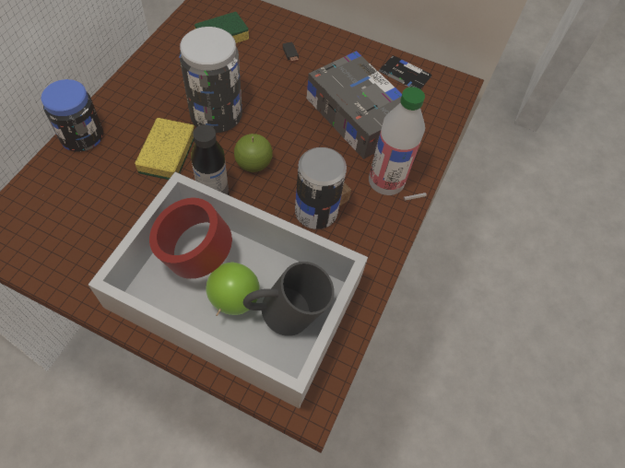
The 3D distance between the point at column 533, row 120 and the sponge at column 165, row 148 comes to 1701 millimetres.
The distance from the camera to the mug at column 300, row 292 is 750 millimetres.
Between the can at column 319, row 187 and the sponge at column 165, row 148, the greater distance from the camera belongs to the sponge.
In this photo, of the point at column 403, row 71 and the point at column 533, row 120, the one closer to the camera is the point at column 403, row 71.
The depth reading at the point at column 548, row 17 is 2532 millimetres.
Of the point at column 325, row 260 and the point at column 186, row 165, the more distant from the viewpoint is the point at column 186, row 165.
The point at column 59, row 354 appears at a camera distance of 1582 millimetres.
